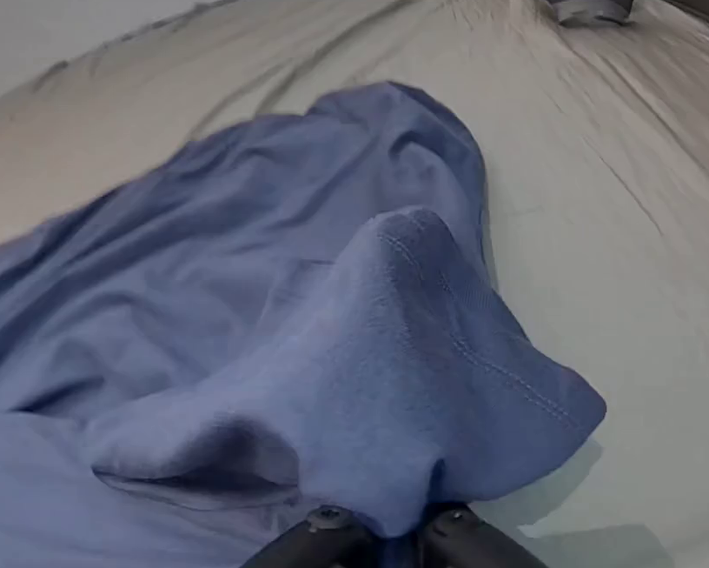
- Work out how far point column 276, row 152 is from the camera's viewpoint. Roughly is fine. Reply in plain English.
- Roughly 34 centimeters from the viewpoint.
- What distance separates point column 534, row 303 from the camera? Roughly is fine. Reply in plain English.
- 22 centimeters.
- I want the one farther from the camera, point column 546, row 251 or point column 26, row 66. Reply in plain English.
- The farther one is point column 26, row 66.
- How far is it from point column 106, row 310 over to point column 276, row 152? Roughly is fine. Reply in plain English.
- Somewhere around 16 centimeters.
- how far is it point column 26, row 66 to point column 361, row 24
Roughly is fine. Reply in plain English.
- Around 128 centimeters.
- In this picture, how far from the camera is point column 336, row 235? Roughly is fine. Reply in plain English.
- I'd estimate 27 centimeters.
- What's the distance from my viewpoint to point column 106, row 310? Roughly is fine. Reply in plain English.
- Depth: 28 centimeters.
